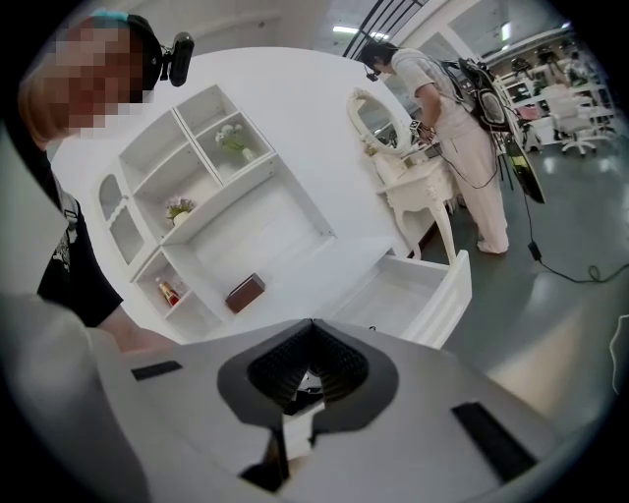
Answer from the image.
> Does the surface at column 289, row 292 or the surface at column 230, row 246 sit farther from the camera?
the surface at column 230, row 246
> At what distance from the camera does the surface at column 388, row 146 appear?
42.8in
> How far away does the surface at column 186, row 209 sit from the point where this was shot?
24.3in
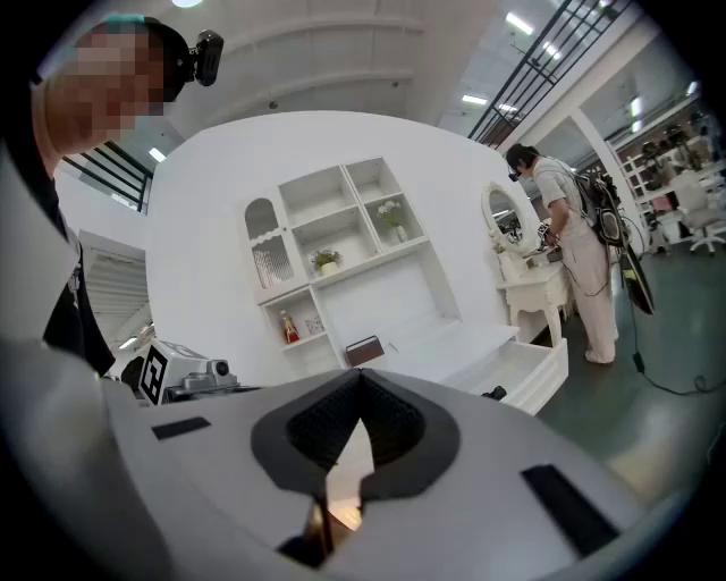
> Does the surface at column 381, row 367 or the surface at column 452, row 249 sit farther from the camera?
the surface at column 452, row 249
> At what distance from the camera does the surface at column 239, row 292 appear?
39.8in
> How far away does the surface at column 455, row 316 sit from the point where this was shot?
37.1in
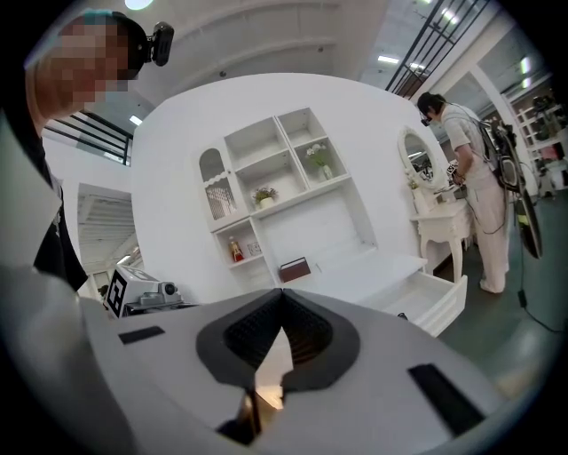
> Does the surface at column 371, row 260 or the surface at column 363, row 171 sit farther from the camera?
the surface at column 363, row 171
> At what distance from the camera does the surface at column 237, row 239 appear?
38.8in
> How far away does the surface at column 294, row 248 sit from the point where this was shot?
40.5in
